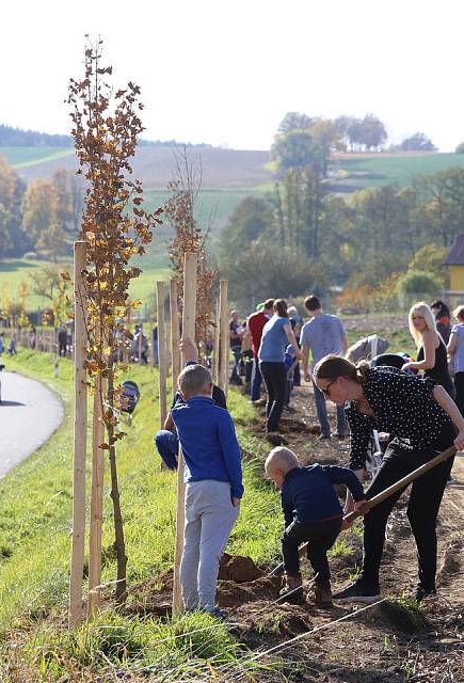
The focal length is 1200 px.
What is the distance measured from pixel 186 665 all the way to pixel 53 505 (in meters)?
9.09

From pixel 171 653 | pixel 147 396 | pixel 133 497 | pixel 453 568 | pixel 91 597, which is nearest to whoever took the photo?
pixel 171 653

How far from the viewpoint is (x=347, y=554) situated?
905 centimetres

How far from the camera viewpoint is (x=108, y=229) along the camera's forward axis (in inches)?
311

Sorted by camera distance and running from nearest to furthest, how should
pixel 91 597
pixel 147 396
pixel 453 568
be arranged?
pixel 91 597 → pixel 453 568 → pixel 147 396

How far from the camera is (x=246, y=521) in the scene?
33.4ft

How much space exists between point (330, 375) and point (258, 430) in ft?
32.8

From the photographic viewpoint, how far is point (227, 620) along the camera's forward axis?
22.0 feet

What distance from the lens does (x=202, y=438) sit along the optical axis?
6901 millimetres

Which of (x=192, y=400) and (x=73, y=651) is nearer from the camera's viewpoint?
(x=73, y=651)

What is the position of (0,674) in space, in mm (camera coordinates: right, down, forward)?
(-986, 1419, 5176)

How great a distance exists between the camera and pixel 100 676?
5.27 m

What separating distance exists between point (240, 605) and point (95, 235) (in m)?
2.54

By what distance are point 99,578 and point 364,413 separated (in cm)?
189

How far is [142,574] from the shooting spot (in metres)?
8.76

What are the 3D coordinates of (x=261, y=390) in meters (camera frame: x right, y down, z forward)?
(0.65, 1.05, 26.07)

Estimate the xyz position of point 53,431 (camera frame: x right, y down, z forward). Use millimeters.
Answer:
(-3583, 1812, 24317)

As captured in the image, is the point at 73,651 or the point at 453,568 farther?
the point at 453,568

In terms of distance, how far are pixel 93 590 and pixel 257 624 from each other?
930 millimetres

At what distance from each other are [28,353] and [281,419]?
1831 inches

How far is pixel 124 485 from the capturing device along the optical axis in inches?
575

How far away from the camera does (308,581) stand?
822 centimetres

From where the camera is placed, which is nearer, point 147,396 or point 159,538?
point 159,538
